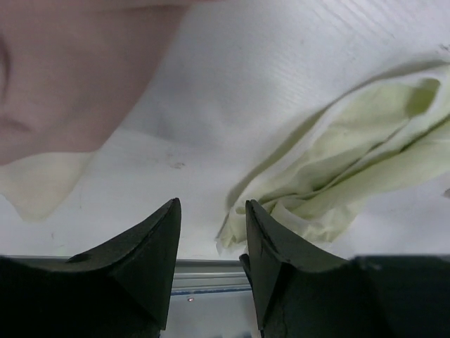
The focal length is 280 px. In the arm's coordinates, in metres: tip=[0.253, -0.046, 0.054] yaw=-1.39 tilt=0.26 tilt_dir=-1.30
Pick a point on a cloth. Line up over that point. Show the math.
Cloth: pixel (380, 140)
Spot straight below the gripper: (198, 144)
Gap right in the picture: about 0.152 m
Gap up in the picture: about -0.033 m
Picture right, in the arm's axes = (cos(yaw), sin(yaw)) = (cos(-1.39), sin(-1.39)) = (0.180, -0.984)
Picture up, in the arm's axes = (-sin(yaw), cos(yaw)) = (0.984, 0.180)
Move = gap right * picture right + gap up * picture up = 0.152 * (0.180, -0.984) + (-0.033) * (0.984, 0.180) = (-0.005, -0.156) m
Target = tip + move = (0.253, -0.046) + (-0.005, -0.156) = (0.248, -0.202) m
Length of the move = sqrt((-0.005)^2 + (-0.156)^2) = 0.156 m
Lined up before moving (within 0.02 m)? 0.156 >= 0.02, so no
